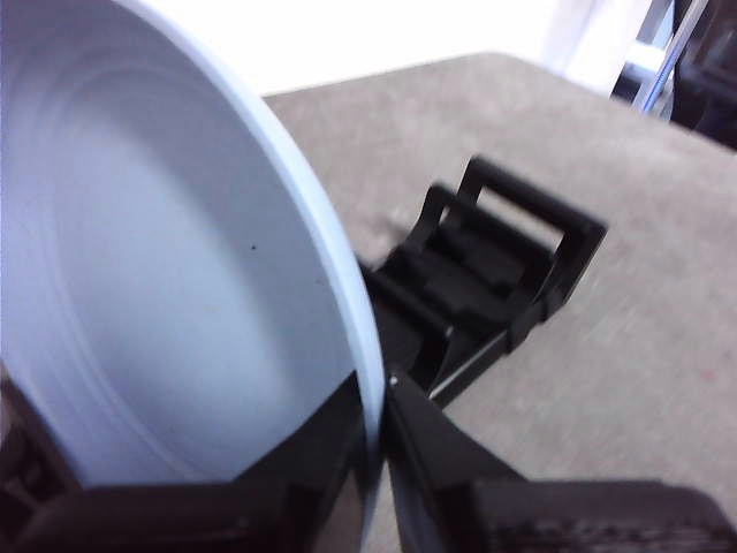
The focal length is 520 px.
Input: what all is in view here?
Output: plate, black rack, gripper fingers, grey-brown surface
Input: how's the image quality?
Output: soft focus, overexposed at the top
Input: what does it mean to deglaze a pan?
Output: adding liquid to loosen the browned bits
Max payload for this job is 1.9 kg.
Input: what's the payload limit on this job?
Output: 1.9 kg
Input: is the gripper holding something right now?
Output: Yes, it has a plate between its fingers.
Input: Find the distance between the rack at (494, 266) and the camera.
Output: 40.5cm.
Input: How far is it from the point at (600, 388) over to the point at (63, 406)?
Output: 31.8cm.
